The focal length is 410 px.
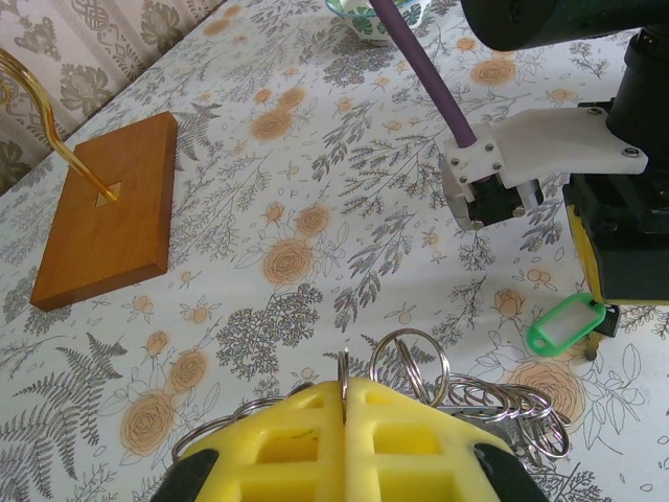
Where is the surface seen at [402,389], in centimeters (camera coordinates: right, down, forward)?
(3.9, 8.3, 24.4)

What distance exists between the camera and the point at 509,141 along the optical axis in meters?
0.17

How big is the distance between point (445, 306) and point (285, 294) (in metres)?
0.12

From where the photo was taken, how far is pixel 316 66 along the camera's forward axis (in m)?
0.46

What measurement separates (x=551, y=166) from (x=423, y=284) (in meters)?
0.13

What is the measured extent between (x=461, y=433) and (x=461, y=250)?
9.01 inches

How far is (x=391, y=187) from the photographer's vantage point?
332 millimetres

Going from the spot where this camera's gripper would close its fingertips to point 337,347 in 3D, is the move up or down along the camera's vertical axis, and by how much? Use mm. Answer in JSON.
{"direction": "down", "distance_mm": 29}

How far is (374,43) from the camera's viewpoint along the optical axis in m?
0.44

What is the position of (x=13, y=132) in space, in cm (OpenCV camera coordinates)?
(-38.8, -14.3, 48.2)

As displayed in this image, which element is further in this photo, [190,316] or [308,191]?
[308,191]

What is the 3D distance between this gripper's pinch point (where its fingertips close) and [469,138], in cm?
11.9

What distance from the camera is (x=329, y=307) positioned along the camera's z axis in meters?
0.29

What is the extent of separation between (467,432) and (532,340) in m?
0.19

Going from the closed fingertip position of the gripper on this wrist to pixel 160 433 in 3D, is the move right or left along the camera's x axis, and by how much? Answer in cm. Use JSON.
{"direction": "left", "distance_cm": 12.0}

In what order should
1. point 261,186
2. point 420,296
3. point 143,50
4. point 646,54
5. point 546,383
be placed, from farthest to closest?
point 143,50 → point 261,186 → point 420,296 → point 546,383 → point 646,54

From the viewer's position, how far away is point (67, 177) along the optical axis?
43.1 cm

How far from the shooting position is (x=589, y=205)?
184 mm

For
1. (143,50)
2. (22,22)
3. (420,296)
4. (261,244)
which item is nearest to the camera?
(420,296)

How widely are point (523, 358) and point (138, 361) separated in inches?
10.53

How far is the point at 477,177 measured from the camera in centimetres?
17.0

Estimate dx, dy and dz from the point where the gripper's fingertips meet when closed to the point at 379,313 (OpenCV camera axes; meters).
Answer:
(0.026, 0.007, 0.181)

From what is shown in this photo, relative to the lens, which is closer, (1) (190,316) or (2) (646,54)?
(2) (646,54)

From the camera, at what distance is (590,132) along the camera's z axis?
6.52 inches

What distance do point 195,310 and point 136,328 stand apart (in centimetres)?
5.2

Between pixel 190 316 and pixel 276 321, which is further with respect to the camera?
pixel 190 316

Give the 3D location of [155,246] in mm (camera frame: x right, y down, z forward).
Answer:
(-154, -5, 342)
